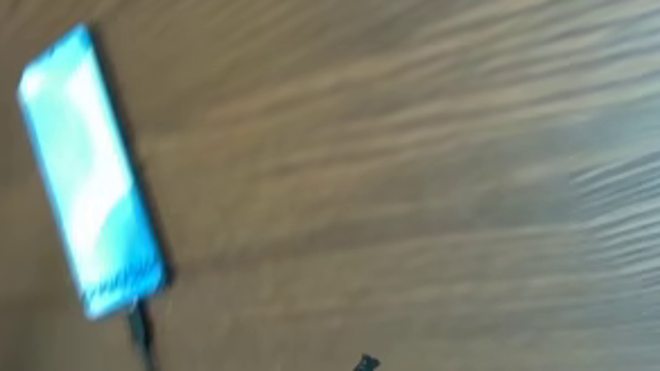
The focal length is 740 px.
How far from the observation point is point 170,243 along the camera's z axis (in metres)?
0.408

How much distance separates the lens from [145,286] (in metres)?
0.410

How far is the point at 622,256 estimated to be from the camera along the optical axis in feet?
0.895

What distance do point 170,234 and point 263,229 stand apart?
0.216 feet

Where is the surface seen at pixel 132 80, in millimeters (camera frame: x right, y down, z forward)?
(-111, -59, 413)

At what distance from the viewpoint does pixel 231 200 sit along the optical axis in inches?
14.94

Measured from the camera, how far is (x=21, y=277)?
0.492 meters

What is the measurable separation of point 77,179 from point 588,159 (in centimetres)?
29.3

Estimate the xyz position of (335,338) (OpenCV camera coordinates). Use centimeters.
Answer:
(0.3, 7.2, 35.2)

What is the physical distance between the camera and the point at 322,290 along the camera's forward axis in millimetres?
353

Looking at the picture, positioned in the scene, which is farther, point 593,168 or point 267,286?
point 267,286

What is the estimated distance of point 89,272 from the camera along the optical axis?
1.437 feet

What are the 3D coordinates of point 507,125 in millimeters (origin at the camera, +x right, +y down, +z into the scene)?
(71, -24, 293)

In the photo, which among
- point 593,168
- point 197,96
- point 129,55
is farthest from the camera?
point 129,55

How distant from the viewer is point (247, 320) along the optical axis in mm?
382

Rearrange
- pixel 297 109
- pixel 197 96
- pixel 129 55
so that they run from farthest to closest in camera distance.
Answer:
pixel 129 55, pixel 197 96, pixel 297 109

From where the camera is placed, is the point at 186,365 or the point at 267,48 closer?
the point at 267,48

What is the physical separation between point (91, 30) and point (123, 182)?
94mm

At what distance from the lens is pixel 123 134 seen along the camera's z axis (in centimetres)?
42.1

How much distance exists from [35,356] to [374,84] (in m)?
0.314

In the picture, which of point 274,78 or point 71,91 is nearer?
point 274,78

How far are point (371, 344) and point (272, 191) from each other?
0.290 feet

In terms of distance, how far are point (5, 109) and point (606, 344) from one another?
0.395m
